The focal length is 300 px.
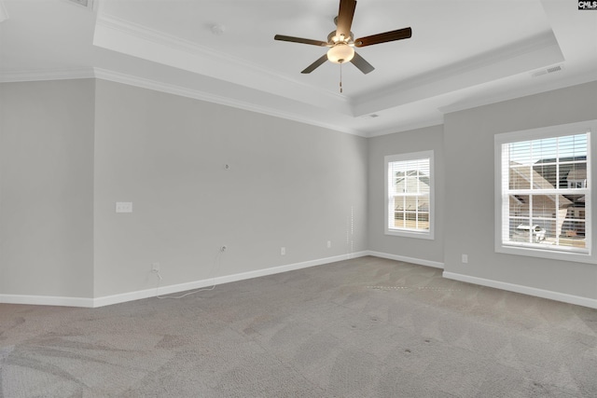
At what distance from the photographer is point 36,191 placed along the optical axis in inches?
140

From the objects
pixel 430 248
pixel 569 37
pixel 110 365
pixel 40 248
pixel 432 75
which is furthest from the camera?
pixel 430 248

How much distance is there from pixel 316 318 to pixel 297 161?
2985mm

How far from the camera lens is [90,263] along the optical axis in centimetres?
352

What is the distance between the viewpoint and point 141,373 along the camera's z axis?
86.5 inches

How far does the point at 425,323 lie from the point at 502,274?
2.01 meters

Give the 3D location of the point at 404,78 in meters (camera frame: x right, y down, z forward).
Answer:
(1.56, -1.78, 4.41)

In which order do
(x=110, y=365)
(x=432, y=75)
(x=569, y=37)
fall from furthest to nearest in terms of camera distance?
(x=432, y=75)
(x=569, y=37)
(x=110, y=365)

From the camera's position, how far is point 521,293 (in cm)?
407

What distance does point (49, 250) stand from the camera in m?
3.54

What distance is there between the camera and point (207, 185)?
436cm

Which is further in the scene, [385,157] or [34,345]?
[385,157]

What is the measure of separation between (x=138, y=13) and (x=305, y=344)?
11.4 feet

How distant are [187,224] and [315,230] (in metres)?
2.44

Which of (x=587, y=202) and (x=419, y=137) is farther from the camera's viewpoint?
(x=419, y=137)

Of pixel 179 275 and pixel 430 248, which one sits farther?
pixel 430 248

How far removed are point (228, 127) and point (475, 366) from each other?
4.10 meters

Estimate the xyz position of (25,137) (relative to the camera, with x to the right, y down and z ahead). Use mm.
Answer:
(-3252, -734, 3557)

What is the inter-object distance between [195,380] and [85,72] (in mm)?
3581

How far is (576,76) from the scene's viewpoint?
11.9ft

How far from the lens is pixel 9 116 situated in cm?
355

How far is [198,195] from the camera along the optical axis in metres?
4.27

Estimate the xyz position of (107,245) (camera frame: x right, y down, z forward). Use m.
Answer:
(-2.31, 0.56, 3.61)
